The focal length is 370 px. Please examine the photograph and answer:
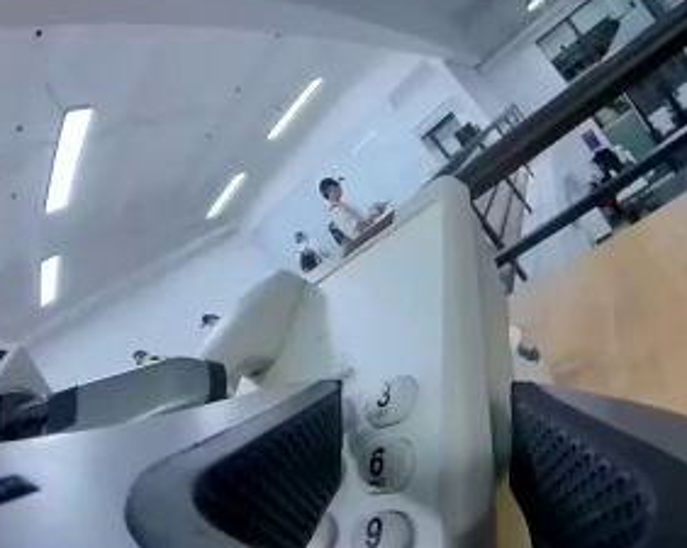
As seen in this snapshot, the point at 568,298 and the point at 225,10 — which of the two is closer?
the point at 568,298

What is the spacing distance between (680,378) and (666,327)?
8.2 centimetres

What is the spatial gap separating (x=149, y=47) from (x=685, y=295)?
12.372 feet

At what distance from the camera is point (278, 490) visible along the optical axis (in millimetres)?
84

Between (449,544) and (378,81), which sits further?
(378,81)

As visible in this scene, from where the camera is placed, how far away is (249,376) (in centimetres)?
17.6

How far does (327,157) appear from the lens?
5.122m

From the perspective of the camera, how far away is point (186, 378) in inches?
5.64

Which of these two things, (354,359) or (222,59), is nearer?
(354,359)

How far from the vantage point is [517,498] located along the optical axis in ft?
0.278

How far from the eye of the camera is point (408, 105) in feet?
14.629

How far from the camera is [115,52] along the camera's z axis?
8.421 ft

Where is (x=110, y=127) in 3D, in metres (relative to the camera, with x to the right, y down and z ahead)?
(-2.378, -1.330, 3.349)

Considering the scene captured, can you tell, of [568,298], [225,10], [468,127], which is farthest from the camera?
[468,127]

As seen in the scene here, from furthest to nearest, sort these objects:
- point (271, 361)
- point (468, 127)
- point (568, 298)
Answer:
point (468, 127)
point (568, 298)
point (271, 361)

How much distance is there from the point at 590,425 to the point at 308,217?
214.52 inches

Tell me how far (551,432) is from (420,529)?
39 millimetres

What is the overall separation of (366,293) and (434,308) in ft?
0.114

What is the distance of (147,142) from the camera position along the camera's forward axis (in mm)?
3954

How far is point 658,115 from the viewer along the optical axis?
160.67 inches

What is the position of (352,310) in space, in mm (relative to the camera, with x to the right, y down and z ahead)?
(3, 14, 143)

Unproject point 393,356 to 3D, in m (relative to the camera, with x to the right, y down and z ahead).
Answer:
(0.015, 0.026, 0.116)

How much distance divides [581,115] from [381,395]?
2.388 feet
